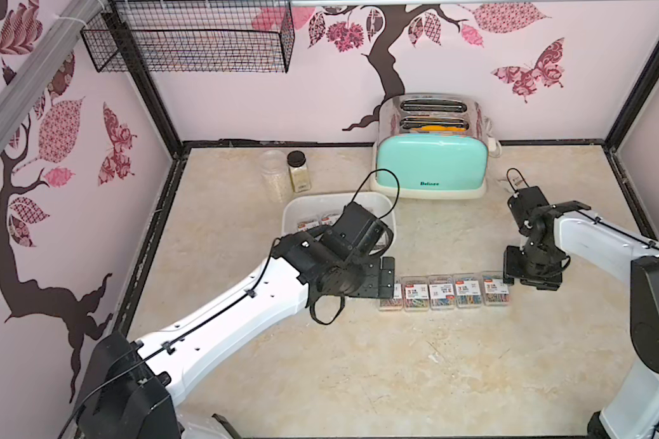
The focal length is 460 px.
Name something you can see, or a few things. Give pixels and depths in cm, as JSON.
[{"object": "black-lidded spice jar", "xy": [301, 178], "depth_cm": 109.2}, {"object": "mint green toaster", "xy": [433, 145], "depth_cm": 99.3}, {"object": "white plastic storage box", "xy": [297, 216], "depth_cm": 102.4}, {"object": "clear plastic jar", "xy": [275, 175], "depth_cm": 104.8}]
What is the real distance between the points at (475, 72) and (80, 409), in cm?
99.0
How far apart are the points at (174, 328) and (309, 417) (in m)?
0.453
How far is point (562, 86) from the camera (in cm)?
114.5
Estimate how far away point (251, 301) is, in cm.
49.7
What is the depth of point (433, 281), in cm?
96.1
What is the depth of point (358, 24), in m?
1.023
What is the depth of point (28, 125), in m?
0.749
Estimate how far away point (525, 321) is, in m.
0.927
